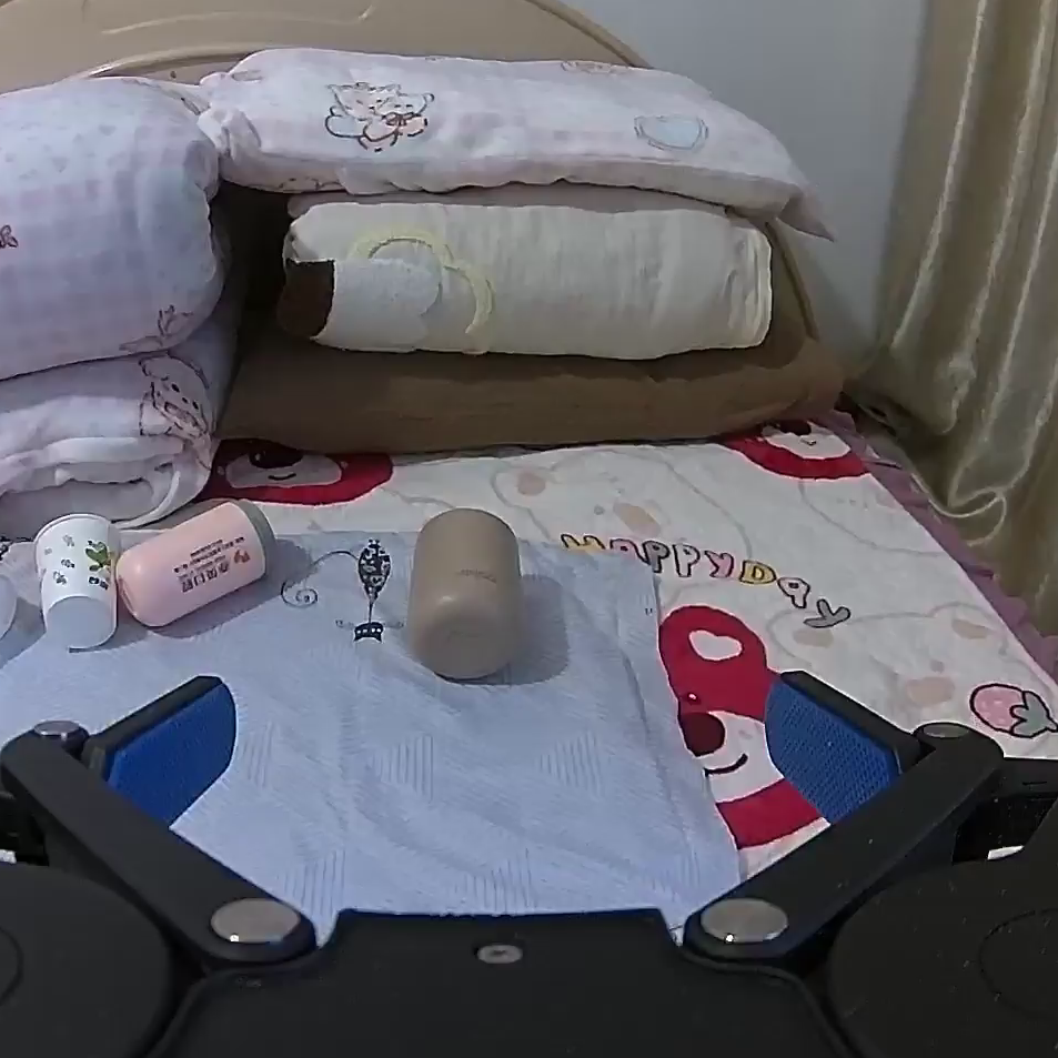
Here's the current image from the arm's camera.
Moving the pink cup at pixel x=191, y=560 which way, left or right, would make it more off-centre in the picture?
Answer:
left
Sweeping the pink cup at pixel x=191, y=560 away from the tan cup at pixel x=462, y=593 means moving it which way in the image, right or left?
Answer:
left
